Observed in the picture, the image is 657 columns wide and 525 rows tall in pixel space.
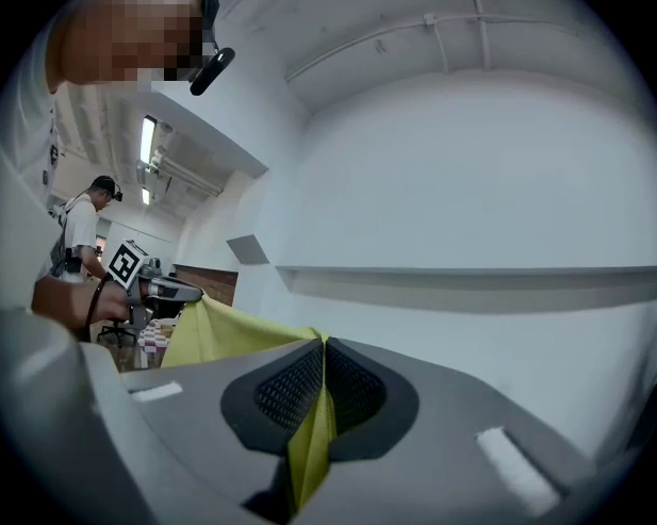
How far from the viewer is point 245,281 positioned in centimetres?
105.8

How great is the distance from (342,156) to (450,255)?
0.84 meters

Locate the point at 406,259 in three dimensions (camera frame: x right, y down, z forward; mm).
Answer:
(287, -11, 559)

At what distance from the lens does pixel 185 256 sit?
2.99 meters

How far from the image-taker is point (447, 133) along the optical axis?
554 mm

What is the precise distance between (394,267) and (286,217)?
2.466ft

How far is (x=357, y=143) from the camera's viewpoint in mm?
857

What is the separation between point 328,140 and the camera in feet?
3.37

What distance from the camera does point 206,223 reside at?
2458 millimetres

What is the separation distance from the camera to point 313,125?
4.058ft

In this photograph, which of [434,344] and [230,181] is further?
[230,181]

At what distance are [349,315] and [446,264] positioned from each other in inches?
19.91

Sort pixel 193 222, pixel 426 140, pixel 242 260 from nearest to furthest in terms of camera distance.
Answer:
pixel 426 140, pixel 242 260, pixel 193 222

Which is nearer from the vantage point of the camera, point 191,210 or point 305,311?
point 305,311

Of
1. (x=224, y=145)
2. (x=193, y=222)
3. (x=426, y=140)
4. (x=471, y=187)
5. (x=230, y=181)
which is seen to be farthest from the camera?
(x=193, y=222)

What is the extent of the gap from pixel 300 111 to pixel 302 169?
81.8 cm

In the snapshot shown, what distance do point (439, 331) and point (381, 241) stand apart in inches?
17.65

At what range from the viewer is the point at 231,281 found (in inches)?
62.36

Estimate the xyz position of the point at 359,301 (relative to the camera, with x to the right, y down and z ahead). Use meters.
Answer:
(0.154, 0.197, 0.782)

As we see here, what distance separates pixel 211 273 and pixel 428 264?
250.3cm

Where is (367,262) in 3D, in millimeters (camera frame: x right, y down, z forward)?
(160, 0, 639)

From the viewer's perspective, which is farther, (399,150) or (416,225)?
(399,150)

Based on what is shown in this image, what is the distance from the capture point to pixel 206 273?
83.57 inches
